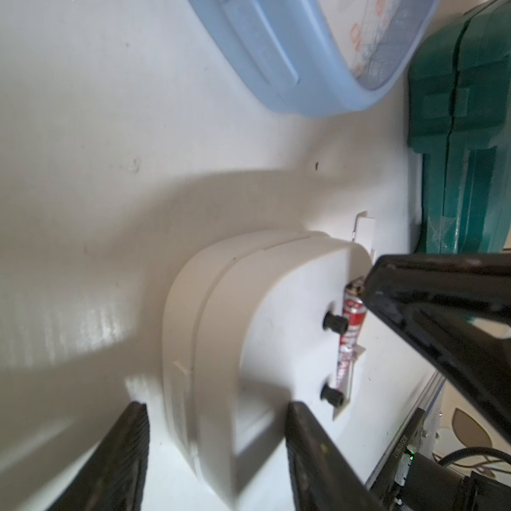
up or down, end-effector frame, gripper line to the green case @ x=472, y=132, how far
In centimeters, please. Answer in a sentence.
Go 7.1 cm up.
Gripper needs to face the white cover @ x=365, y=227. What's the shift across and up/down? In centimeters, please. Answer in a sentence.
I'd say 10.3 cm right and 1.5 cm up.
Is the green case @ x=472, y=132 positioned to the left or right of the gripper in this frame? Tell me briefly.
Right, no doubt.
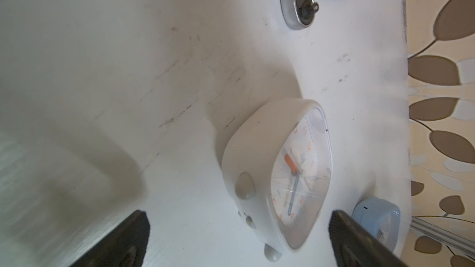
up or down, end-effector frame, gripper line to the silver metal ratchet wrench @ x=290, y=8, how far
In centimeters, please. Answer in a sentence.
Go 9.3 cm up.
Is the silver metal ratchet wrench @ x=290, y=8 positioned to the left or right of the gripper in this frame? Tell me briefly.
Right, no doubt.
